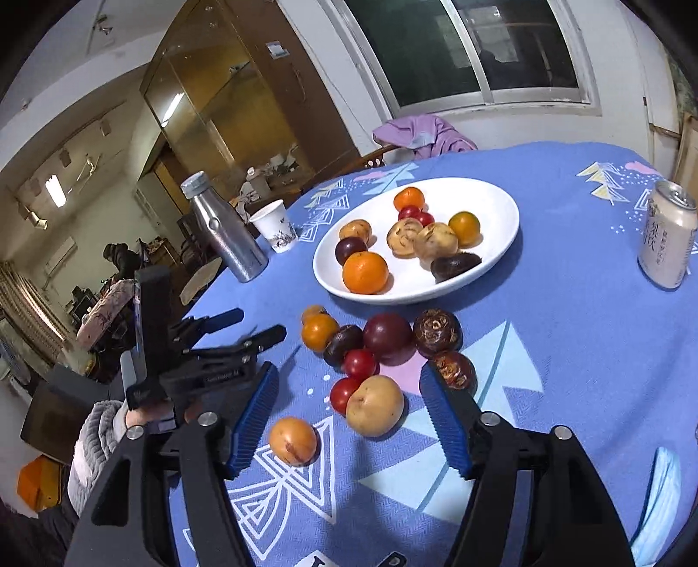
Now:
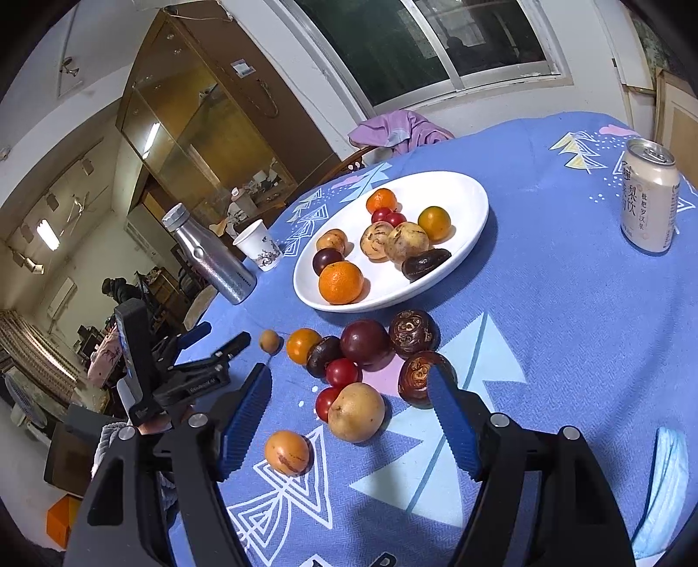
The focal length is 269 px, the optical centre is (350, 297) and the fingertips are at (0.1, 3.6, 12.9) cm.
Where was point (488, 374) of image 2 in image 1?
[508, 380]
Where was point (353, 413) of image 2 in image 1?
[375, 405]
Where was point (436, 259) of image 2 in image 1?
[467, 262]
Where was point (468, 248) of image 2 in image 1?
[498, 256]
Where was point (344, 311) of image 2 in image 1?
[367, 301]
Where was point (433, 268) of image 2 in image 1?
[464, 271]
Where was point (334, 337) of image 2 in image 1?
[356, 326]
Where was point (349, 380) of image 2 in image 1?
[368, 372]
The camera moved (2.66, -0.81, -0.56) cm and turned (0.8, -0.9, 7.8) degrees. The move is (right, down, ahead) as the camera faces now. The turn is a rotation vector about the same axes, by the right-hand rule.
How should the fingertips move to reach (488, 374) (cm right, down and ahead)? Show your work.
In image 1: (508, 380)
Lens distortion: too large to triangulate
Depth ≈ 16.9 cm
Right of the camera ≈ 9.8 cm
Down from the camera ≈ 5.5 cm
From the fingertips = (right, down, depth) - fingertips = (9.8, 5.5, 16.9) - (0.1, 3.6, 12.9) = (9.7, 1.9, 4.0) cm
If I closed now, would that point be between the fingertips? no
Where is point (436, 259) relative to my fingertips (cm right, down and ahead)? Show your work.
In image 1: (467, 262)
Lens distortion: too large to triangulate
Depth ≈ 21.7 cm
Right of the camera ≈ 7.2 cm
Down from the camera ≈ -3.2 cm
From the fingertips = (right, down, depth) - fingertips = (7.2, -3.2, 21.7) - (0.1, 3.6, 12.9) = (7.1, -6.8, 8.8) cm
If I closed now, would that point be between the fingertips? no
